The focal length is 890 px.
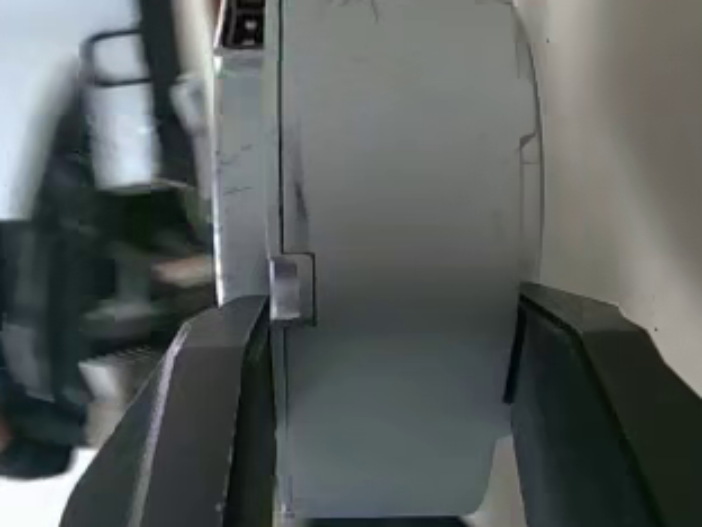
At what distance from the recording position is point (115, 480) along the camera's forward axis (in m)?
0.066

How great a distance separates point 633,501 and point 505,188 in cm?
3.4

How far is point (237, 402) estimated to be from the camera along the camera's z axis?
72 mm

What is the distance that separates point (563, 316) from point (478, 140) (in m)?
0.019

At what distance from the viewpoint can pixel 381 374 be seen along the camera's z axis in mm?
95

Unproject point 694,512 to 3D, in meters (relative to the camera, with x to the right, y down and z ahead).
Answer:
(0.024, 0.018, 0.066)

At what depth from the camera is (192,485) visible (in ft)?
0.213

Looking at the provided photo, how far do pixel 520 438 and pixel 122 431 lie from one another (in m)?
0.042

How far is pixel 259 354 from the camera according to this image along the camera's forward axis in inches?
3.16

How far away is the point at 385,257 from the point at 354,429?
0.021m

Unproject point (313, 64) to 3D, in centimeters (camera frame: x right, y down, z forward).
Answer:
(-0.4, -2.0, 9.0)

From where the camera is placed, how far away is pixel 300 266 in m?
0.088

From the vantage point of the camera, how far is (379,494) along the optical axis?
0.107 metres

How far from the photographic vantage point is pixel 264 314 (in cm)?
8.7

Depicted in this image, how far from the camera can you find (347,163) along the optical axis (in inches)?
3.48

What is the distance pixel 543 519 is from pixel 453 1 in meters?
0.054

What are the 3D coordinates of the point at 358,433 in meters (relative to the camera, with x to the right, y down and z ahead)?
(0.001, 0.019, 0.100)
